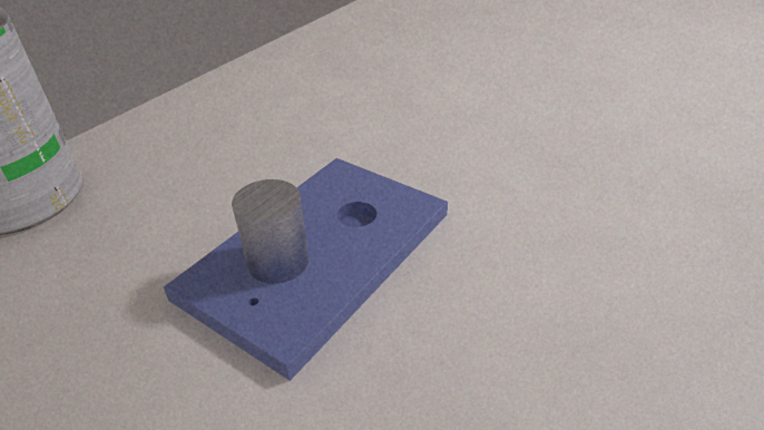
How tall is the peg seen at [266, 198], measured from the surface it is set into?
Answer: 40 millimetres
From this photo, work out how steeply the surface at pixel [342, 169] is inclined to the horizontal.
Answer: 0°
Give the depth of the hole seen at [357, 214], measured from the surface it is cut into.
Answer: 9 millimetres
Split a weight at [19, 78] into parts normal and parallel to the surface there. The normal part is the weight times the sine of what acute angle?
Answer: 0°
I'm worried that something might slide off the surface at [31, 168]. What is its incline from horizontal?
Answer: 90°
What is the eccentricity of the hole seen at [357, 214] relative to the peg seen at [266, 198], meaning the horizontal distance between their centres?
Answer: 53 millimetres
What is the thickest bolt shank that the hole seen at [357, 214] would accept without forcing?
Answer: 22 millimetres
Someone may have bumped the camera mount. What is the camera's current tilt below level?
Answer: 39°
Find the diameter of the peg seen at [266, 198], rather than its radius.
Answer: 31 millimetres
